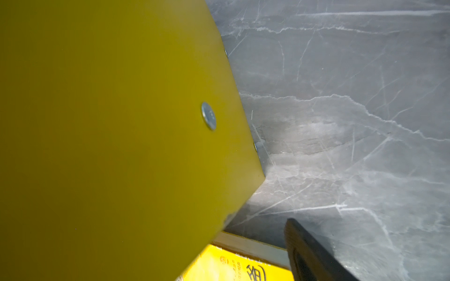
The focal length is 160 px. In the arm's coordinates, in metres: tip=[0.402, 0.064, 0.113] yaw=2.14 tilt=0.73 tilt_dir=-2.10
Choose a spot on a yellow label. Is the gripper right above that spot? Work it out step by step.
Yellow label: at (218, 264)
Where the gripper would land: (249, 196)
Error right in the picture ≈ -0.027 m
Error up in the picture ≈ -0.057 m
Picture right, in the arm's axes = (cos(yaw), sin(yaw)) = (cos(2.14), sin(2.14)) = (-0.539, 0.842)
Picture up, in the arm's axes = (-sin(yaw), cos(yaw)) = (-0.842, -0.539)
Move = error right * picture right + error up * picture up = -0.027 * (-0.539, 0.842) + (-0.057) * (-0.842, -0.539) = (0.063, 0.008) m
Goal = tip + move = (0.402, 0.064) + (0.063, 0.008) = (0.465, 0.072) m
Length of the move = sqrt(0.063^2 + 0.008^2) = 0.064 m
Lined up (within 0.02 m)? 0.064 >= 0.02, so no
